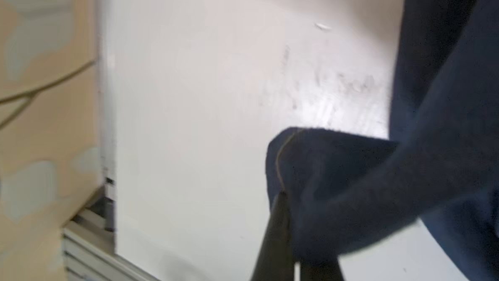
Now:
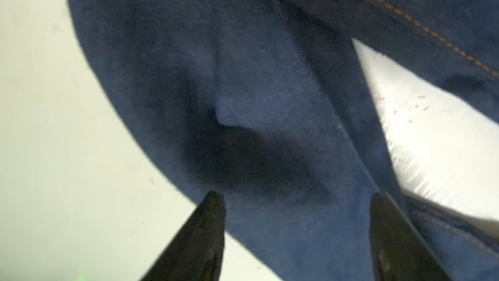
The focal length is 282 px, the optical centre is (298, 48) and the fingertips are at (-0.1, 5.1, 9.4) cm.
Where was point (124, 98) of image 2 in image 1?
[439, 225]
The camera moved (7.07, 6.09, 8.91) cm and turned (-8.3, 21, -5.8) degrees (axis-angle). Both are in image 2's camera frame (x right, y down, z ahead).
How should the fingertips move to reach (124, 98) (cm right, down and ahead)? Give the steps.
In image 1: (439, 225)
Lens distortion: small
Corrected for the turn = (439, 225) rotated by (8.3, -21, 5.8) degrees = (307, 166)
Disparity in x = 307 - 124 = 183 px
Pixels from centre = 307 - 298 = 9 px
Depth = (focal length · move right - pixels from centre · move ahead) / disparity = (282 · 7.07 - 9 · 8.91) / 183 = (1993.74 - 80.19) / 183 = 1913.55 / 183 = 10.5 cm
Right of the camera = (x - centre x) · depth / focal length = (124 - 298) · 10.5 / 282 = -6.5 cm
Down from the camera = (y - centre y) · depth / focal length = (98 - 48) · 10.5 / 282 = 1.9 cm
From the fingertips = (right, down, depth) - fingertips = (-6.5, 1.9, 10.5) - (-0.1, 5.1, 9.4) = (-6.4, -3.2, 1.1) cm
Is that point where the fingertips would close? no
